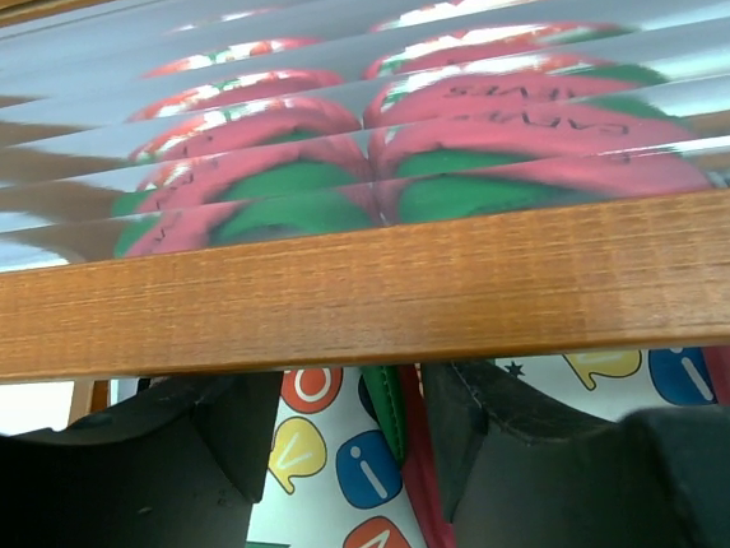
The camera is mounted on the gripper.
(1) Looking at this photo, what's the depth of the surface at column 655, row 530? (in millimetres) A rough figure will do. Answer in a sentence.
Solution: Its depth is about 33mm.
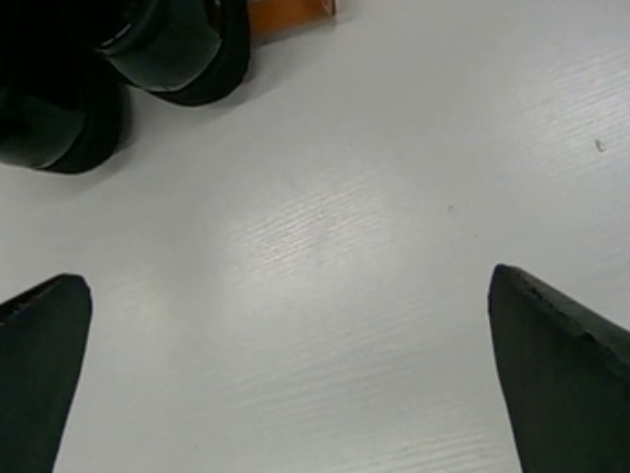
(2) Looking at this photo, what's the depth of the surface at column 293, row 249? (in millimetres) A rough figure will do. Answer in a sentence.
Solution: Its depth is about 471mm.
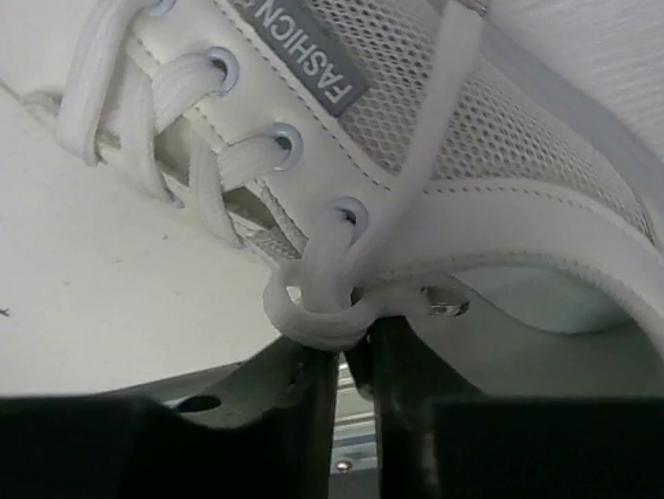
(3) Looking at this photo, what's the depth of the surface at column 151, row 44? (in millimetres) A rough figure will do. Answer in a sentence.
Solution: Its depth is about 111mm.
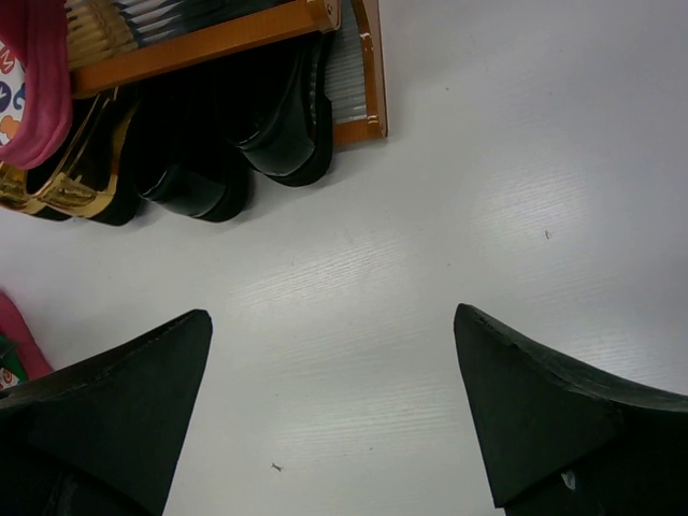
(4) Looking at this photo, what's the depth of the surface at column 343, row 19? (in millimetres) A rough figure will do. Answer in a sentence.
Solution: Its depth is about 433mm.
